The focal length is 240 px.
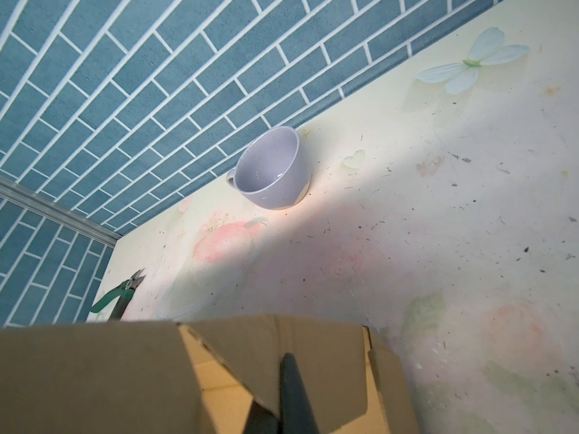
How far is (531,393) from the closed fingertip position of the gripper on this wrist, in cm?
20.8

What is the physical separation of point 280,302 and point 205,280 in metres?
0.173

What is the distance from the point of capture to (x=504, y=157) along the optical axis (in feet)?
0.906

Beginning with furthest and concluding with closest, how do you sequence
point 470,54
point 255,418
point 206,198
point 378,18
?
point 206,198, point 378,18, point 470,54, point 255,418

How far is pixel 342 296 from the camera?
286mm

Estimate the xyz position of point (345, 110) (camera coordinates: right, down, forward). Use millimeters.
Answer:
(100, -179, 459)

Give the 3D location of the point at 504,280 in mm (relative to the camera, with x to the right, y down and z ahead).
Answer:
(185, 51, 222)

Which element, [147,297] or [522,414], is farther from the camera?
[147,297]

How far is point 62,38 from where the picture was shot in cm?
39.4

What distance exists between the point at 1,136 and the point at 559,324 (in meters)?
0.933

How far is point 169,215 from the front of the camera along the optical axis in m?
0.633

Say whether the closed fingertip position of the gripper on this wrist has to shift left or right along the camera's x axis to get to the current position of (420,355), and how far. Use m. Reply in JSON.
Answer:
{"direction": "right", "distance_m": 0.122}

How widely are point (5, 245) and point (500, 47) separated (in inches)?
41.12

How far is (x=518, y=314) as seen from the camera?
0.678 ft

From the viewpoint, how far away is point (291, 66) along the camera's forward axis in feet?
1.526

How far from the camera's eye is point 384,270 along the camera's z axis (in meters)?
0.277

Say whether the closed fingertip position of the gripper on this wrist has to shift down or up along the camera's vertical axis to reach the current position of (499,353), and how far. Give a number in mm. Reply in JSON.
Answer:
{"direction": "down", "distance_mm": 47}

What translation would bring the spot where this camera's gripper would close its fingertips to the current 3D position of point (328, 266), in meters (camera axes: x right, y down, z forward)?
(0.055, 0.006, 0.221)

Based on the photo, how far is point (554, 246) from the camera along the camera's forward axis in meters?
0.218

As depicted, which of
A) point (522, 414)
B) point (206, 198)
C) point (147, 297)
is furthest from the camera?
point (206, 198)

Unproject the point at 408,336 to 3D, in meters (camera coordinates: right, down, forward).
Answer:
(0.111, 0.105, 0.235)

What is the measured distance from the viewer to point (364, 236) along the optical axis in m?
0.310

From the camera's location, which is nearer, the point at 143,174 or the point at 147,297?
the point at 147,297

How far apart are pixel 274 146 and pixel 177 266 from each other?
308 mm

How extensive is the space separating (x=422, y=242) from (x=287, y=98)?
37.7 cm

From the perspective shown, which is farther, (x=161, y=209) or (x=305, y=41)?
(x=161, y=209)

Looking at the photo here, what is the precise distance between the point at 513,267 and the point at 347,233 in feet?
0.519
